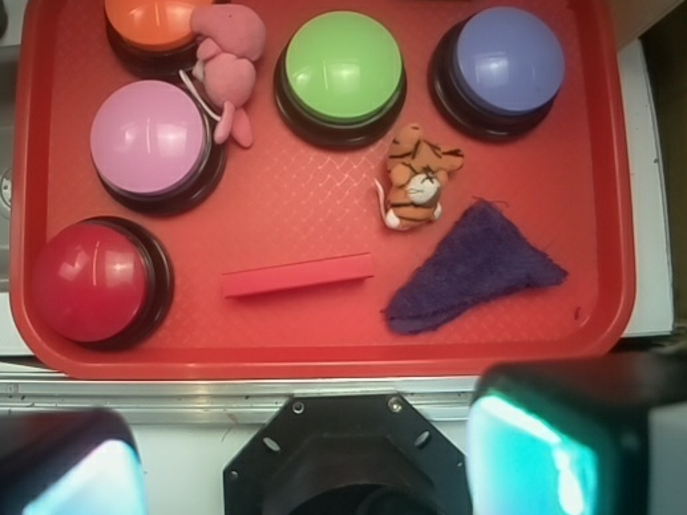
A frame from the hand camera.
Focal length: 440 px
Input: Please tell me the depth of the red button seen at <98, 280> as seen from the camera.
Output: ~237 millimeters.
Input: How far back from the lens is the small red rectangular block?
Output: ~261 millimeters.
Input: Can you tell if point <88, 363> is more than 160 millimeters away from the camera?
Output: Yes.
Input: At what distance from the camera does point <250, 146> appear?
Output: ~290 millimeters.
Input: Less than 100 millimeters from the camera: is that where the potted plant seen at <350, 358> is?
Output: Potted plant not found.
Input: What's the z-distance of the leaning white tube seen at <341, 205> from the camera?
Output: No leaning white tube visible.
